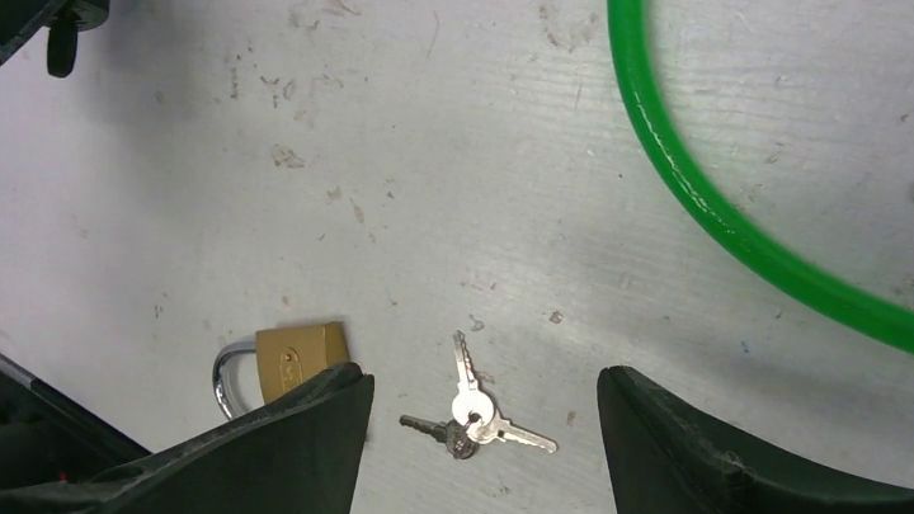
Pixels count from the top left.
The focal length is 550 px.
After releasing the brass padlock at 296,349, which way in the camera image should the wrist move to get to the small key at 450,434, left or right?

right

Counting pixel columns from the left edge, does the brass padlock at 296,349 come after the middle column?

no

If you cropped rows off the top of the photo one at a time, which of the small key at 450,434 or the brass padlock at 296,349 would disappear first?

the brass padlock

